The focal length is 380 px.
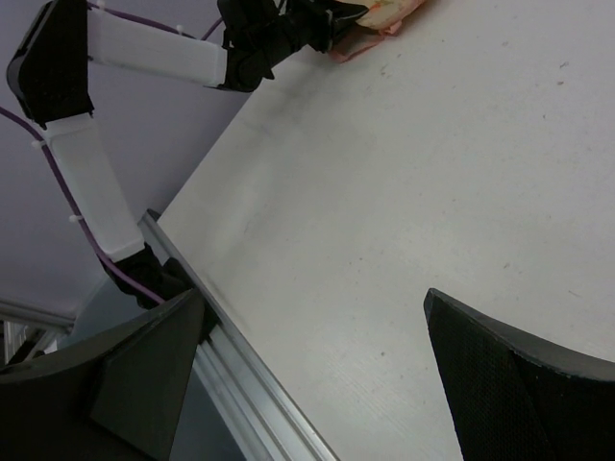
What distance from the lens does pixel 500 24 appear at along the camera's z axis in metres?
0.519

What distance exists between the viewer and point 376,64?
0.627 metres

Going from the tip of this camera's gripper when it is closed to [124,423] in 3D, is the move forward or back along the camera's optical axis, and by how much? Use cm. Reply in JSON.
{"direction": "back", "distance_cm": 6.3}

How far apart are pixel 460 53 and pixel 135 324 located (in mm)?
581

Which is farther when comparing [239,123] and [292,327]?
[239,123]

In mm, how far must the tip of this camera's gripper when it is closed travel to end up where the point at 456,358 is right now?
60

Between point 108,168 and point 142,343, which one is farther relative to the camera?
point 108,168

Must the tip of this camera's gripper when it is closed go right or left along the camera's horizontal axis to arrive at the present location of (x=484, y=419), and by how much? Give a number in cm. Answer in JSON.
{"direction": "right", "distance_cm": 4.4}

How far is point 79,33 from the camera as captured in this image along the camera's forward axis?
15.45 inches

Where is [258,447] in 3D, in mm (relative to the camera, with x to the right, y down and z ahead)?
(-68, 253, 450)

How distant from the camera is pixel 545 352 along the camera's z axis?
0.258 feet

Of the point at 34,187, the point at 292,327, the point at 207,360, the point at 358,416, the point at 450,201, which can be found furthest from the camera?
the point at 34,187

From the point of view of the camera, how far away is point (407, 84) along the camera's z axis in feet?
1.864

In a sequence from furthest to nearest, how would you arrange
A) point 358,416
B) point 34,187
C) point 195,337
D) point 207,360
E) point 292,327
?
point 34,187 > point 207,360 > point 292,327 > point 358,416 > point 195,337

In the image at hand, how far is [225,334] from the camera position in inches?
21.90

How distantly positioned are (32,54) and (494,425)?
0.490 metres

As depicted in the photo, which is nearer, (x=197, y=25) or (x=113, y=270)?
(x=113, y=270)

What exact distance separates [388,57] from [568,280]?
44.6 centimetres

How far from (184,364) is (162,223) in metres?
0.725

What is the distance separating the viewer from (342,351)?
1.465ft

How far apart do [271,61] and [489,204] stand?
0.387 metres

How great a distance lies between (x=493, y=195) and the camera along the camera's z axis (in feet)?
1.390

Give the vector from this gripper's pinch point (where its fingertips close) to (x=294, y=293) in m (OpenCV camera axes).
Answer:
(-0.027, 0.060, 0.372)

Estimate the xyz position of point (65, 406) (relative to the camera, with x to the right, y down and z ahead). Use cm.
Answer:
(-4.5, 3.0, 6.7)

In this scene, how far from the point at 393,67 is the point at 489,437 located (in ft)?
1.987

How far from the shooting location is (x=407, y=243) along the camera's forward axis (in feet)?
1.500

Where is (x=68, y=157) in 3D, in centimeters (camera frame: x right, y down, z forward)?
(-28.8, -9.2, 43.6)
